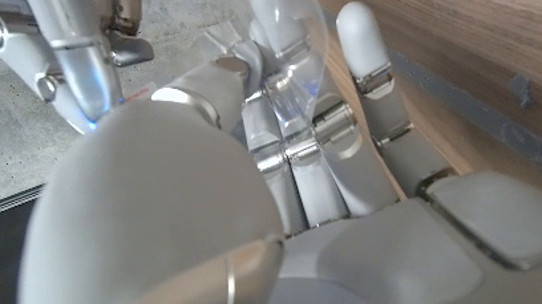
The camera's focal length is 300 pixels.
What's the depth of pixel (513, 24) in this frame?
17.8 cm.
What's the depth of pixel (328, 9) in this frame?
40.5 cm.
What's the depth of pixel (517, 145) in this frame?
19.6 cm.
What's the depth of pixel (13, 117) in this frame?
70.8 cm.
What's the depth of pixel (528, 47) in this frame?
17.3 cm.
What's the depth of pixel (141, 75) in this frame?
73.8 cm.
